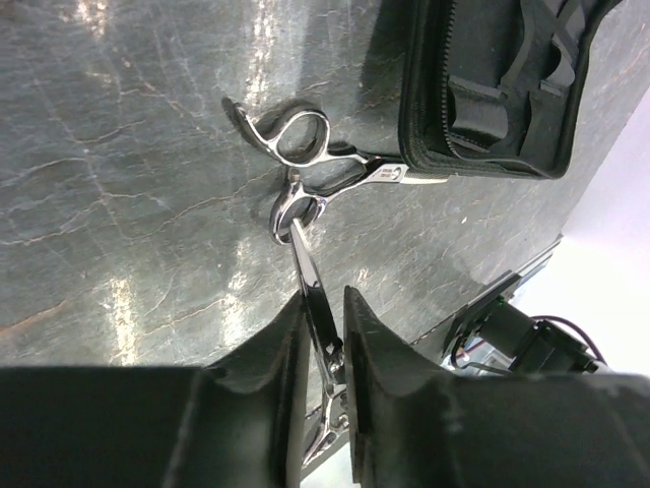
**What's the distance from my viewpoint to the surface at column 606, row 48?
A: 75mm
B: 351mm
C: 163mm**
B

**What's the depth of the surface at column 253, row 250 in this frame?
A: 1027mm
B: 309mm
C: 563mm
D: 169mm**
D

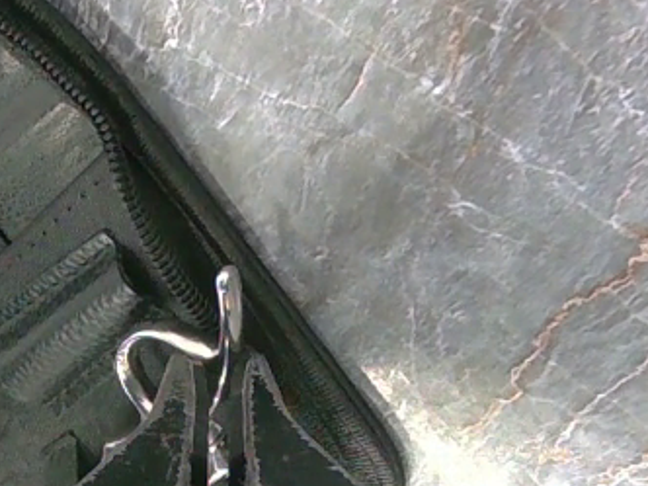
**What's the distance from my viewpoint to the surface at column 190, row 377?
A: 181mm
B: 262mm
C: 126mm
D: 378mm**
C

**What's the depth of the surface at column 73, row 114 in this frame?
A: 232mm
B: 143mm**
B

